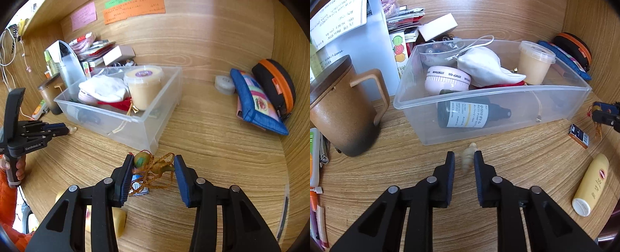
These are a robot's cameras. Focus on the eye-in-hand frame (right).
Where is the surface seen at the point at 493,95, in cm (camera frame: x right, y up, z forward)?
(2.4, 2.5, 10.3)

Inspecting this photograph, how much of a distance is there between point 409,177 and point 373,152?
0.220 ft

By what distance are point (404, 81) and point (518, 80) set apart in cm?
14.8

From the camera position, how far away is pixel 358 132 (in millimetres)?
115

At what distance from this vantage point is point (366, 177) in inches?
4.61

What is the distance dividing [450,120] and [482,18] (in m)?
0.307

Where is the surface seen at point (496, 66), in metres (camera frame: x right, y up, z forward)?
(0.038, 0.072, 0.140)

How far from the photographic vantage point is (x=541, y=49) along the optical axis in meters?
0.167

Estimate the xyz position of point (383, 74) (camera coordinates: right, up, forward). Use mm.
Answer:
(-141, 89, 177)

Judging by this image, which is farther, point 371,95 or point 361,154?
point 371,95

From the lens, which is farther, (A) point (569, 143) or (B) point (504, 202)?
(A) point (569, 143)

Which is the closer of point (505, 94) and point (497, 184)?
point (497, 184)

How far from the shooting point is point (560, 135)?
16.1 cm

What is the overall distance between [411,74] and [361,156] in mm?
133

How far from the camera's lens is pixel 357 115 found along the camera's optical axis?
0.108 metres

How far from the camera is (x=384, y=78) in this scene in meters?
0.184

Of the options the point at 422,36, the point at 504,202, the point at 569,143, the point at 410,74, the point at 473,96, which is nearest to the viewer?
the point at 504,202

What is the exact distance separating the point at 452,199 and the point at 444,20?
284 mm

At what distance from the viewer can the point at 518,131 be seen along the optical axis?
16.6 cm

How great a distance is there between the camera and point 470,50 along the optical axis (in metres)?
0.134

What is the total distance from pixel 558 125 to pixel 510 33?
0.300 meters

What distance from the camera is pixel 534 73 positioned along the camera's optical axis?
0.581ft

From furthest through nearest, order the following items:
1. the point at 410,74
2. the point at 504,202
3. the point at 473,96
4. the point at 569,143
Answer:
the point at 569,143 > the point at 410,74 > the point at 473,96 > the point at 504,202
